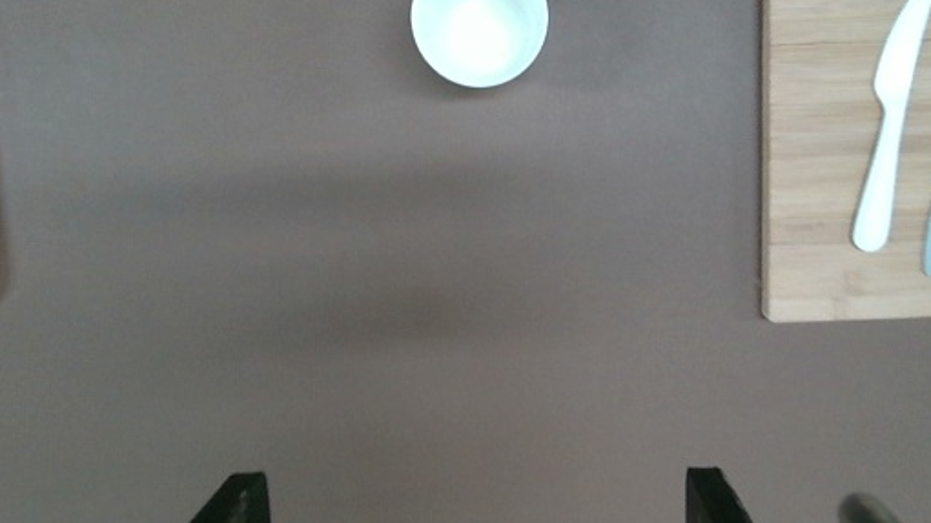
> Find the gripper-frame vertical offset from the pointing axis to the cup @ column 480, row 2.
up: 165 mm
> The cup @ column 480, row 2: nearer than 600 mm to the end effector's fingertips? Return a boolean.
true
